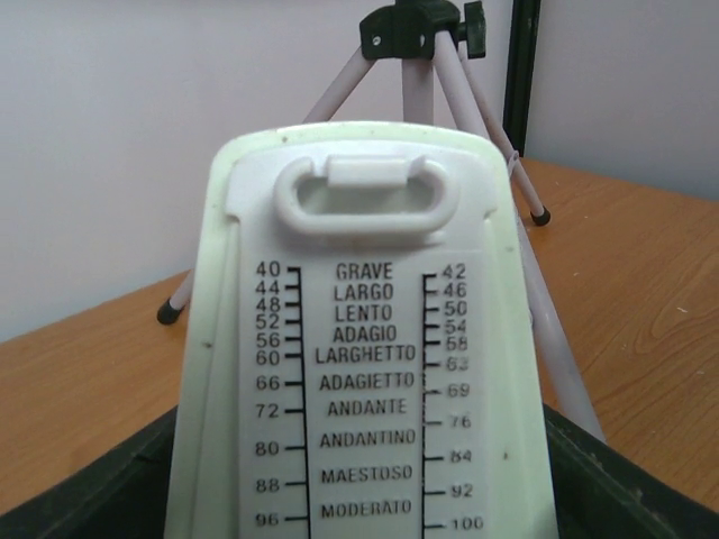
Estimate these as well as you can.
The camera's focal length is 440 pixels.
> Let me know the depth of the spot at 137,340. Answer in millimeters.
Approximately 398 mm.
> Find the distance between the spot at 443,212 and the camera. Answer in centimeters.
Roughly 6 cm.
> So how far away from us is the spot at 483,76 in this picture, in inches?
Its depth is about 27 in.
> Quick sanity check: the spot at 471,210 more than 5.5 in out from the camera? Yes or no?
no
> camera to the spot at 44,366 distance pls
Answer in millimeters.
Depth: 379 mm.
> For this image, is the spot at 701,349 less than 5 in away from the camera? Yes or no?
no
